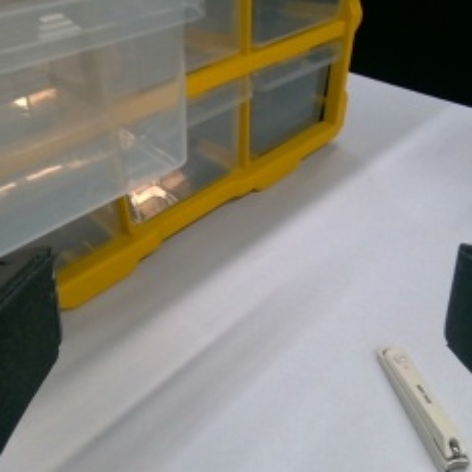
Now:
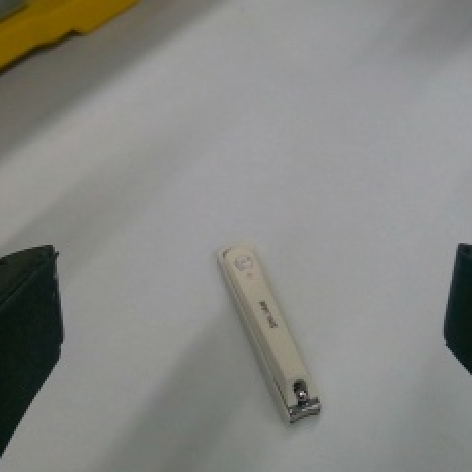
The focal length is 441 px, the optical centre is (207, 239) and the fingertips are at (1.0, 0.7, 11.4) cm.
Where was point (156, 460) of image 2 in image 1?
out of view
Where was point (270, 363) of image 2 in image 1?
[428, 426]
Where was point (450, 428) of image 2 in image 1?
out of view
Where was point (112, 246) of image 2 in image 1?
[300, 339]
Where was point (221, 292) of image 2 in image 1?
[383, 378]
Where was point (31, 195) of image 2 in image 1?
[239, 300]
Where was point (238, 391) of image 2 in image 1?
[402, 447]
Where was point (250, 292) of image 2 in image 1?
[408, 378]
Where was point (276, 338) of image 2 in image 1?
[432, 409]
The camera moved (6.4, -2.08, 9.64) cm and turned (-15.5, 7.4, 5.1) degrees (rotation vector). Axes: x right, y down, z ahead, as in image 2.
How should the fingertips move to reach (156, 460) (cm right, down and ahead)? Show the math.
Same point in image 1: out of view, so can't triangulate
Depth by eye ~ 14.2 cm
Right of the camera = (x - centre x) * depth / focal length = (156 - 207) * 14.2 / 441 = -1.6 cm
Down from the camera = (y - centre y) * depth / focal length = (460 - 239) * 14.2 / 441 = 7.1 cm
Offset = (right, down, depth) - fingertips = (-1.6, 7.1, 14.2) - (1.0, 0.7, 11.4) = (-2.6, 6.4, 2.8) cm
Between the fingers? no
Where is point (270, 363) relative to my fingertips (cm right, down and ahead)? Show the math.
Same point in image 1: (428, 426)
Lens distortion: small
Without the rotation = (428, 426) rotated by (15.5, -7.4, -5.1) degrees = (358, 276)
Disparity in x = 358 - 270 = 88 px
Pixels from centre = 358 - 207 = 151 px
Depth = (focal length * move right - pixels from centre * move ahead) / disparity = (441 * 6.4 - 151 * 9.64) / 88 = (2822.4 - 1455.64) / 88 = 1366.76 / 88 = 15.5 cm
Right of the camera = (x - centre x) * depth / focal length = (270 - 207) * 15.5 / 441 = 2.2 cm
Down from the camera = (y - centre y) * depth / focal length = (363 - 239) * 15.5 / 441 = 4.4 cm
Offset = (right, down, depth) - fingertips = (2.2, 4.4, 15.5) - (1.0, 0.7, 11.4) = (1.2, 3.7, 4.1) cm
Between the fingers? no
